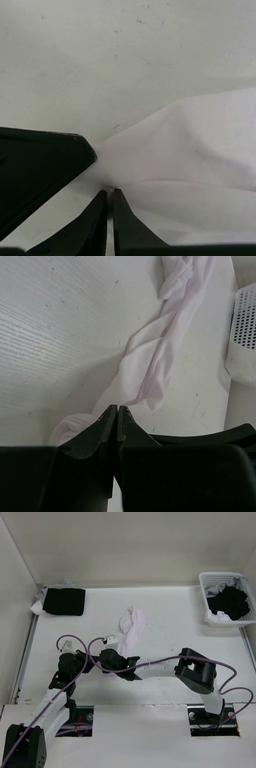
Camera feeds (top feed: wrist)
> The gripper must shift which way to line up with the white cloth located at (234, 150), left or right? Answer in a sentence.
The white cloth located at (234, 150) is positioned to the gripper's right.
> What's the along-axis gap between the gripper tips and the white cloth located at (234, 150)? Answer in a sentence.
The axial distance from the jaws to the white cloth located at (234, 150) is 2.1 centimeters.
